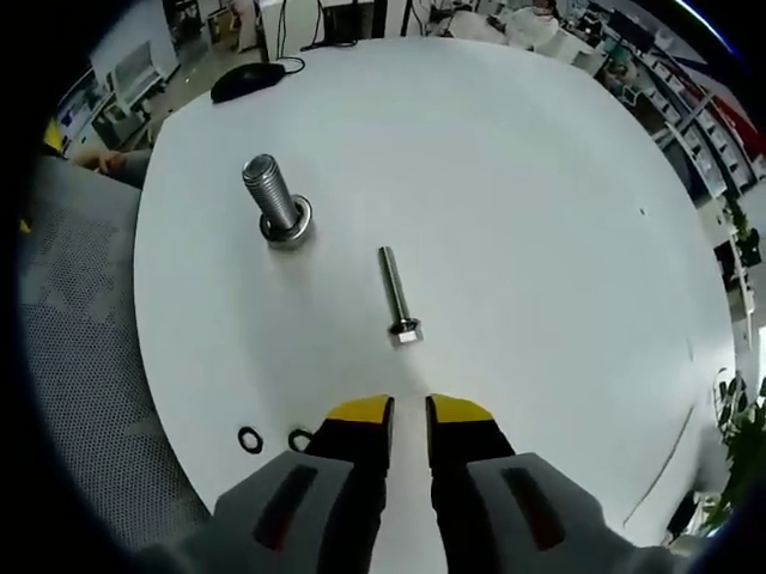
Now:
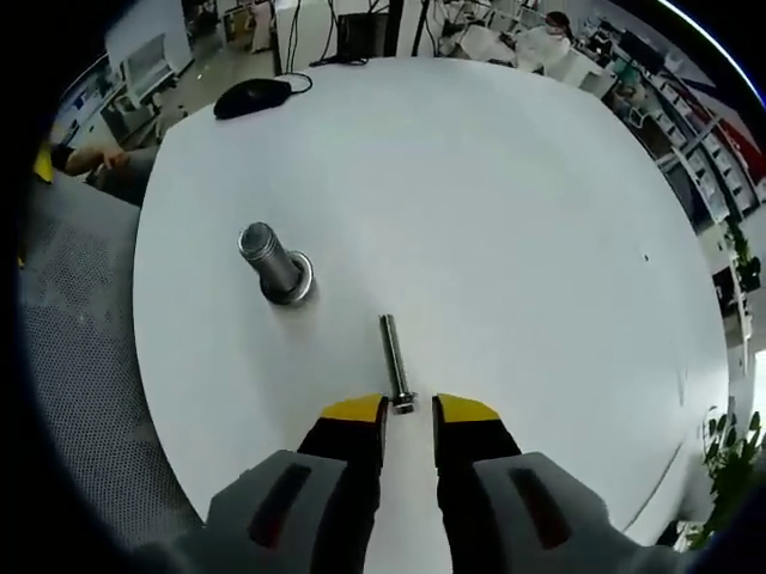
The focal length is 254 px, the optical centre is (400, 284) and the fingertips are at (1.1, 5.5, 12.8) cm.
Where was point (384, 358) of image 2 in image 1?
[384, 290]
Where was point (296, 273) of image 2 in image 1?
[296, 213]
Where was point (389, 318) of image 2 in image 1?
[388, 250]
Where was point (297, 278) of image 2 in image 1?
[296, 217]
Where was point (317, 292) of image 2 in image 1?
[316, 234]
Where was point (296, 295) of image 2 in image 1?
[294, 233]
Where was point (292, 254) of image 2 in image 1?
[295, 198]
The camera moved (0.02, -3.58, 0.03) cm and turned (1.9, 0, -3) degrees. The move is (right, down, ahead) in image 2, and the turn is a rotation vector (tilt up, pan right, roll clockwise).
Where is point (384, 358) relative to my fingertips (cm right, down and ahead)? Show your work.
Same point in image 1: (384, 290)
Lens distortion: small
Corrected for the turn = (384, 290) rotated by (-1.9, 0, 3) degrees = (383, 298)
Disparity in y = 298 - 358 = -60 px
Pixels from centre = 298 - 284 = 14 px
Depth = (focal length · move down - pixels from centre · move ahead) / disparity = (254 · (-3.58) - 14 · 0.03) / (-60) = (-909.32 - 0.42) / (-60) = -909.74 / (-60) = 15.2 cm
Right of the camera ≈ -1.0 cm
Down from the camera ≈ 4.6 cm
From the fingertips = (right, down, depth) - fingertips = (-1.0, 4.6, 15.2) - (1.1, 5.5, 12.8) = (-2.1, -0.9, 2.4) cm
If I closed now, would that point be between the fingertips? no
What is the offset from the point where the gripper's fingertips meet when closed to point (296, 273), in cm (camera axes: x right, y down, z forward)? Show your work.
Same point in image 1: (296, 213)
Lens distortion: too large to triangulate
Depth by eye ≈ 14.0 cm
Right of the camera ≈ -6.1 cm
Down from the camera ≈ -0.7 cm
From the fingertips = (right, down, depth) - fingertips = (-6.1, -0.7, 14.0) - (1.1, 5.5, 12.8) = (-7.2, -6.2, 1.2) cm
If I closed now, would that point be between the fingertips? no
